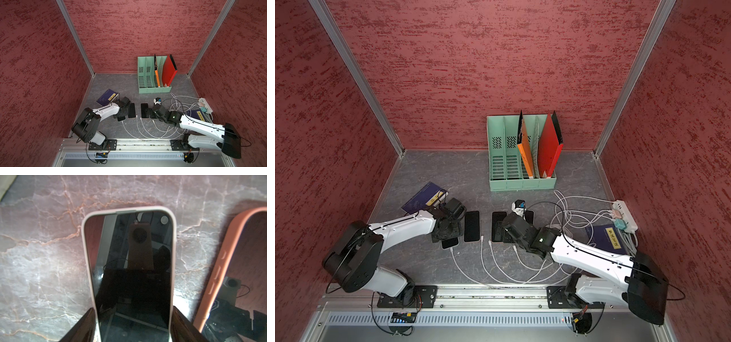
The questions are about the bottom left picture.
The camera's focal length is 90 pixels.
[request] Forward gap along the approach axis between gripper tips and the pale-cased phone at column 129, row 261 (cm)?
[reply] The remaining forward travel before the fingers are even with the pale-cased phone at column 129, row 261 is 0.9 centimeters.
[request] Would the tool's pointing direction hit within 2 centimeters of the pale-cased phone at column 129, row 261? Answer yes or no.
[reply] no
